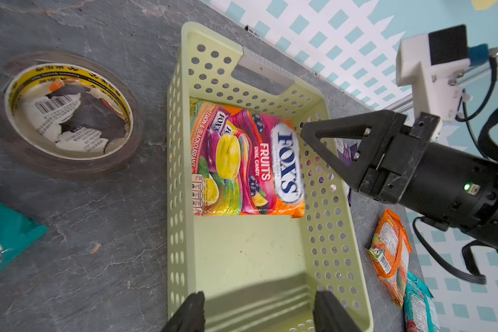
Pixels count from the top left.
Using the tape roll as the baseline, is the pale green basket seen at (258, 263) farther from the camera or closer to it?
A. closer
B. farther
B

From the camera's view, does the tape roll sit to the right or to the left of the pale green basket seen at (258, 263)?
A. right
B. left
B

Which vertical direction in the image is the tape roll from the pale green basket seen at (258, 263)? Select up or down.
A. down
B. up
B

